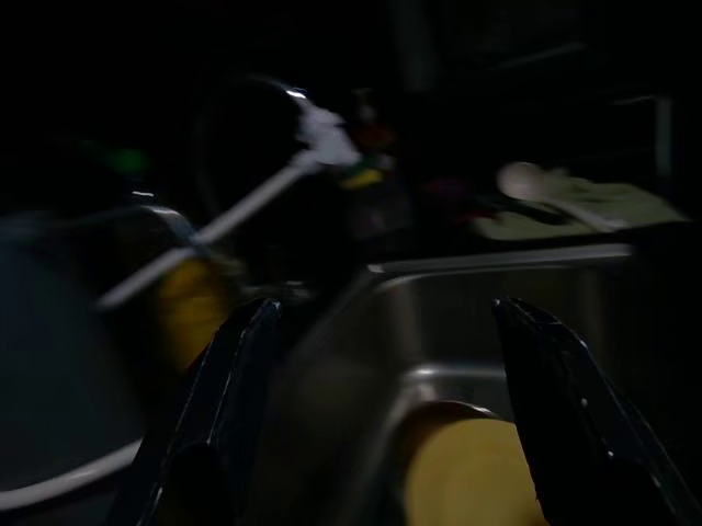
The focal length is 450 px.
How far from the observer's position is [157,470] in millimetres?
61

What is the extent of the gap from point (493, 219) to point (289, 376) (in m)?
0.44

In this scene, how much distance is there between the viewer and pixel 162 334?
428mm

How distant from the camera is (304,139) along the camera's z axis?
17.33 inches

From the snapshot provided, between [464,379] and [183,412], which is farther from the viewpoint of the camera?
[464,379]

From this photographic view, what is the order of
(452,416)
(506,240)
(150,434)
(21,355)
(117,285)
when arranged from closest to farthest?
(150,434), (21,355), (117,285), (452,416), (506,240)

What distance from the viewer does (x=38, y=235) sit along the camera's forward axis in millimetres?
285

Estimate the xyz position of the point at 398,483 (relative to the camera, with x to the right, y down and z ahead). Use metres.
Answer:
(0.052, 0.248, 0.490)

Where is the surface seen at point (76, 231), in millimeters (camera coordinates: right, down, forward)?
(-185, -18, 301)

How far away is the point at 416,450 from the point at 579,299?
303 mm

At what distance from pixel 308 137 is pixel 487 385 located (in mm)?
464

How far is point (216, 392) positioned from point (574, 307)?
0.63m

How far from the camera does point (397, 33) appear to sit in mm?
892

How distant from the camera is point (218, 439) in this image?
66 mm

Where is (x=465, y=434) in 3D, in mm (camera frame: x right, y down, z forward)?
(128, 199, 505)

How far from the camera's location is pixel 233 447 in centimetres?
7.0

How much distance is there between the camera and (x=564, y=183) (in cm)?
78.2

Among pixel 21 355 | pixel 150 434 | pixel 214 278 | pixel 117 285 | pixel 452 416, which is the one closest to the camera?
pixel 150 434

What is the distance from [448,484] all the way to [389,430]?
16.7cm

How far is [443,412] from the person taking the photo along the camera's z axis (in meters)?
0.55

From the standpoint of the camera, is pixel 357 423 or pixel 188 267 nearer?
pixel 188 267

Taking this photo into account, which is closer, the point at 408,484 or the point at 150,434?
the point at 150,434

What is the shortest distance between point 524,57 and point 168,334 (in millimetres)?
789
